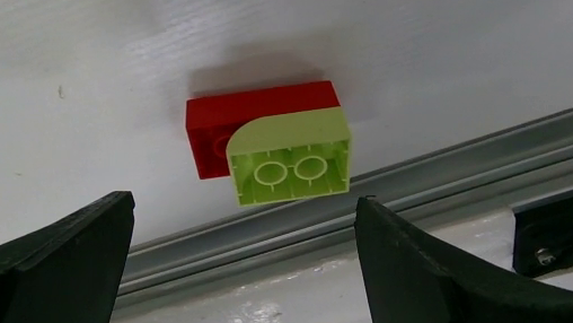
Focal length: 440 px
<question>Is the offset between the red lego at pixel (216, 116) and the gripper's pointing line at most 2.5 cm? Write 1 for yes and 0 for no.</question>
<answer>1</answer>
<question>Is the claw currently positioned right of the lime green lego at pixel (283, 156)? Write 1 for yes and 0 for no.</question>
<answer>0</answer>
